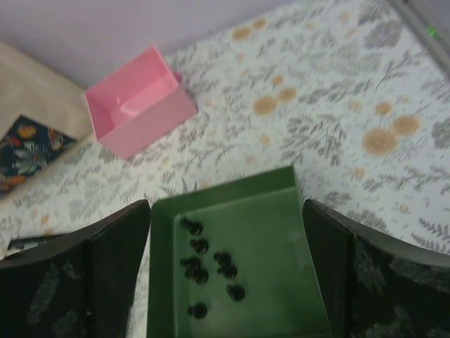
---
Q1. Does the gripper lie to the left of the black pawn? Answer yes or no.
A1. No.

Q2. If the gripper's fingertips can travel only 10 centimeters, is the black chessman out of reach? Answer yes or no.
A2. Yes.

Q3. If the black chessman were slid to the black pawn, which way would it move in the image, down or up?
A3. Down.

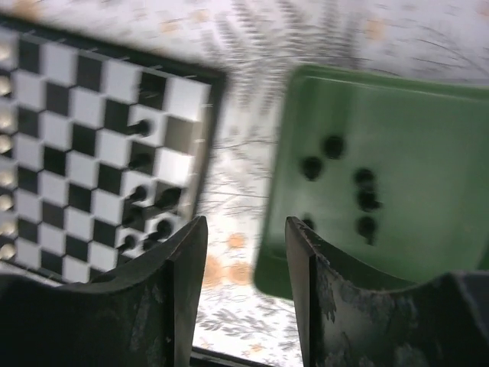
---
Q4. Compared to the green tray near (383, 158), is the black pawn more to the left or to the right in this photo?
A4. Left.

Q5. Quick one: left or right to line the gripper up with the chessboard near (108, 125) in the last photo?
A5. Left.

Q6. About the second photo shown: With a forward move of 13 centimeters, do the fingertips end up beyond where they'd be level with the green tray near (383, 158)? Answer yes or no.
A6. Yes.

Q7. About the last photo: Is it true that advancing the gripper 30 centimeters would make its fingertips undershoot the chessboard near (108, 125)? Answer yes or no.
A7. No.

